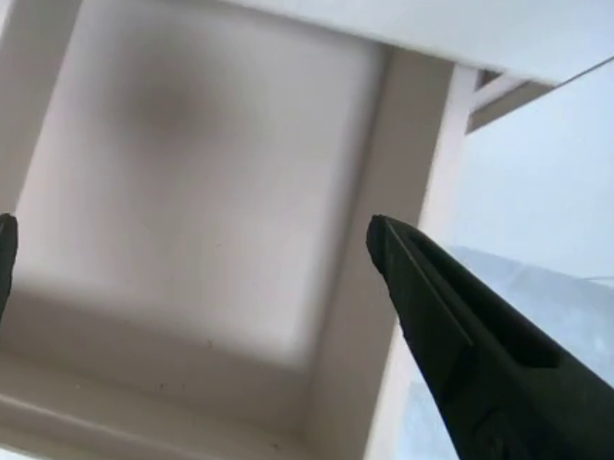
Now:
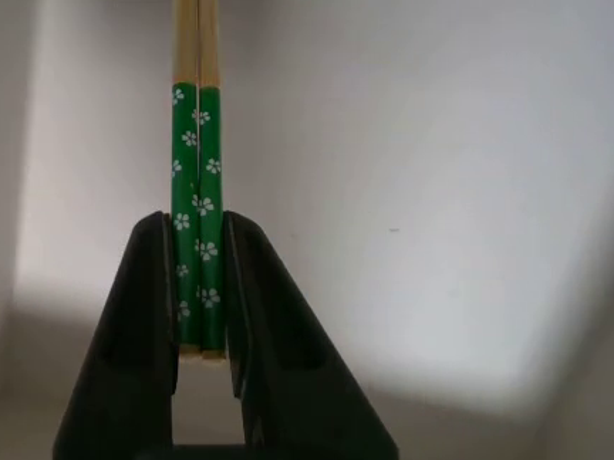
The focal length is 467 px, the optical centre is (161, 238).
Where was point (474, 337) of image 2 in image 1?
[270, 312]
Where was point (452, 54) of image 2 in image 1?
[243, 158]
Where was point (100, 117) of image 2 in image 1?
[69, 171]
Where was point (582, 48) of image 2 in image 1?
[300, 162]
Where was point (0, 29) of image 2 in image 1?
[31, 116]
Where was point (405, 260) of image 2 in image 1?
[228, 262]
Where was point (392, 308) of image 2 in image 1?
[223, 291]
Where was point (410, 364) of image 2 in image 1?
[236, 329]
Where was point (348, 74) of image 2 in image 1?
[196, 162]
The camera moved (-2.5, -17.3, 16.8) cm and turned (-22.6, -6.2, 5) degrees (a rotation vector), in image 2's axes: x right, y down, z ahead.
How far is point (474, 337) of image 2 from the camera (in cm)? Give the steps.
Match in image 1: (270, 312)
Lens distortion: small
Corrected for the turn = (270, 312) rotated by (22.6, 6.2, -5) degrees = (326, 112)
Shift in y = 112 - 337 = -225 px
Pixels from centre = 112 - 238 = -126 px
Depth = (focal length · move down - pixels from centre · move ahead) / shift = (467 · (-17.3) - (-126) · 16.8) / (-225) = (-8079.1 - (-2116.8)) / (-225) = -5962.3 / (-225) = 26.5 cm
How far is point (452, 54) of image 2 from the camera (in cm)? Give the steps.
Match in image 1: (243, 158)
Lens distortion: small
Corrected for the turn = (243, 158) rotated by (22.6, 6.2, -5) degrees = (298, -75)
Shift in x = 298 - 452 = -154 px
Pixels from centre = 298 - 161 = 137 px
Depth = (focal length · move right - pixels from centre · move ahead) / shift = (467 · (-2.5) - 137 · 16.8) / (-154) = (-1167.5 - 2301.6) / (-154) = -3469.1 / (-154) = 22.5 cm
